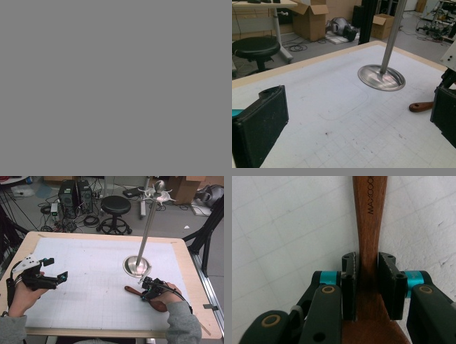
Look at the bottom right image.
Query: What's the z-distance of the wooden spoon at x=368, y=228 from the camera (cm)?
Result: 8.7 centimetres
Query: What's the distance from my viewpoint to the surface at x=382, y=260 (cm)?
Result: 8.4 centimetres
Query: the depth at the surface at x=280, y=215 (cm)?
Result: 11.2 centimetres
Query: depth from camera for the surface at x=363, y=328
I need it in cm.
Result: 9.2 centimetres
